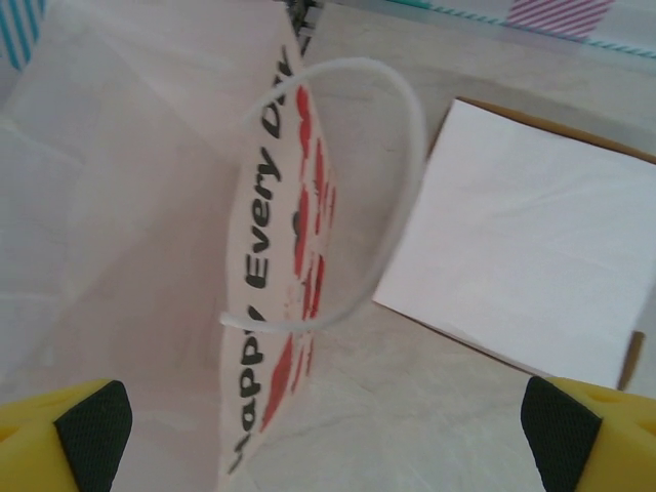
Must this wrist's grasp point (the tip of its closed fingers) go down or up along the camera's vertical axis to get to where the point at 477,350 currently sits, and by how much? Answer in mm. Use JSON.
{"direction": "down", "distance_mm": 51}

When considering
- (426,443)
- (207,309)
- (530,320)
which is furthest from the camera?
(207,309)

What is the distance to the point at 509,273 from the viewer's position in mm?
338

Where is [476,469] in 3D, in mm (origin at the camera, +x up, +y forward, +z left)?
(-204, 365, -141)

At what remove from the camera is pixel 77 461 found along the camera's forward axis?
0.246 feet

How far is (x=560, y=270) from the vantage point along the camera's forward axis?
333 millimetres

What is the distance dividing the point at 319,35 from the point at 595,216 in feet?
1.146

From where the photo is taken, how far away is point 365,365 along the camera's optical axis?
1.294 ft

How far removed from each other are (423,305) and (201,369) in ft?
0.775

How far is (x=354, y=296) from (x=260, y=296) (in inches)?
9.26

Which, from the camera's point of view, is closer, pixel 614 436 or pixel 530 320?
pixel 614 436

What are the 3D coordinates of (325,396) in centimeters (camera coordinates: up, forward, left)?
(-14.6, 39.4, -0.3)

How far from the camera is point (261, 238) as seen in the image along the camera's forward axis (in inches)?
7.09

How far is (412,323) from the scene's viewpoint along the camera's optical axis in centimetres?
39.5

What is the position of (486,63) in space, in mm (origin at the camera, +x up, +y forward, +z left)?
(201, 435, -179)

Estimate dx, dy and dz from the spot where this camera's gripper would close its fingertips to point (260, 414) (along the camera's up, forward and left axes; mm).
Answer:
(-42, 94, 29)

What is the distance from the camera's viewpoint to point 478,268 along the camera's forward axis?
34.2 centimetres

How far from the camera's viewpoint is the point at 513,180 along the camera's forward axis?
352mm

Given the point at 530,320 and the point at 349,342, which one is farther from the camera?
the point at 349,342

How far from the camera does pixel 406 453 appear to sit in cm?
37.5

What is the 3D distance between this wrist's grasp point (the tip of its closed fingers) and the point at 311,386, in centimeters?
32.2

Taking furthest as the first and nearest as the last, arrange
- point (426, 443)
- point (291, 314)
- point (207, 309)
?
point (207, 309), point (426, 443), point (291, 314)

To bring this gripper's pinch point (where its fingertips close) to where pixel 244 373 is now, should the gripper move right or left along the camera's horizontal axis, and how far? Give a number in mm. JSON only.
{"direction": "left", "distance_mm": 33}

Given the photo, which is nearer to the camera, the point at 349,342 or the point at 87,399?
the point at 87,399

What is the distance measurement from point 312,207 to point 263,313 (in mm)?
103

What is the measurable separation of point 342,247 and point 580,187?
22.0 centimetres

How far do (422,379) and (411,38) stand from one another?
37.0 centimetres
